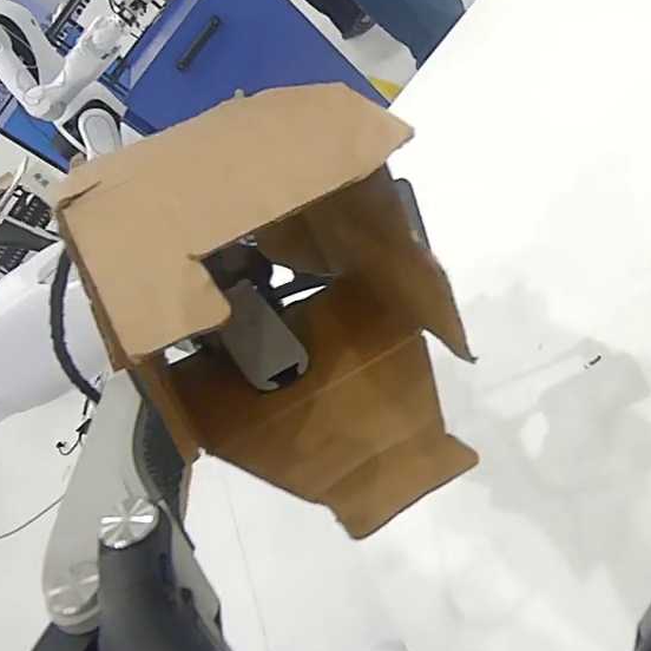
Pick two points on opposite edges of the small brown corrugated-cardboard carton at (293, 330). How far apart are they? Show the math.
Physical size ≈ 12.8 cm
Opposite edges: (209, 111), (371, 531)
Size in the image = √((371 - 209)² + (531 - 111)²) = 450 px
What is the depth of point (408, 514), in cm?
38.5
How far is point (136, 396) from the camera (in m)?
0.110
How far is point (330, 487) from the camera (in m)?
0.169
